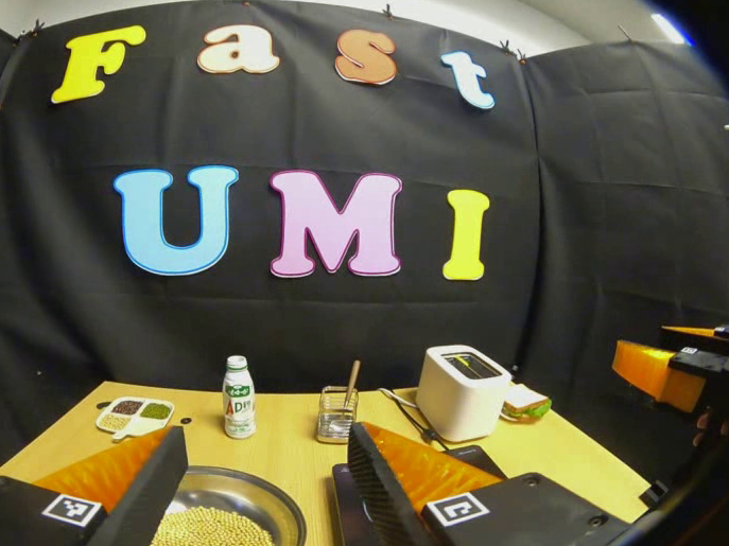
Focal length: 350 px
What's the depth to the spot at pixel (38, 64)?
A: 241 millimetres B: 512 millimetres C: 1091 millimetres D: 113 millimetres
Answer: B
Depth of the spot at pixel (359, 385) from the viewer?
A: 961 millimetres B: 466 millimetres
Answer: A
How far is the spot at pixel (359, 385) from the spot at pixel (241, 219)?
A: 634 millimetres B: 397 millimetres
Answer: A
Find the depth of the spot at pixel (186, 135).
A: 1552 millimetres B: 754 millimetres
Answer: B
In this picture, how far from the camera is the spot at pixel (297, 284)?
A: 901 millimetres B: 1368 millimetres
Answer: A
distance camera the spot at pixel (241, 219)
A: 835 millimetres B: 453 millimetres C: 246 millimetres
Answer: A
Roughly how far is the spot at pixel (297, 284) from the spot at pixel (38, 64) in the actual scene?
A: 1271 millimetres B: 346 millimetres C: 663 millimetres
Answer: A
